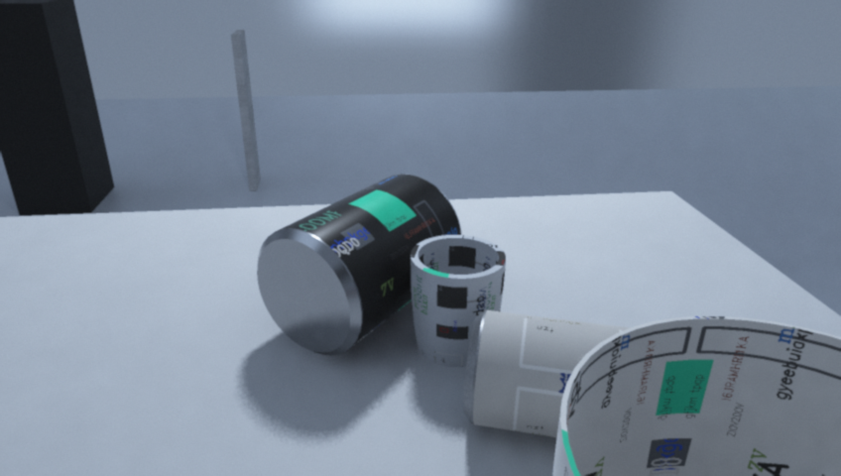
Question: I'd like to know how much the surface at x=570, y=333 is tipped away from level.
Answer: 5 deg

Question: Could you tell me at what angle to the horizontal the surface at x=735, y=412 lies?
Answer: 89 deg

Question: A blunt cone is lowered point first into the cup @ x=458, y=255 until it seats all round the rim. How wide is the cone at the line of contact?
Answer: 43 mm

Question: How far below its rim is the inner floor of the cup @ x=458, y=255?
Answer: 55 mm

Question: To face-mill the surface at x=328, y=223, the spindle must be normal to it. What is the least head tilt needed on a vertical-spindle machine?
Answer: 7 deg

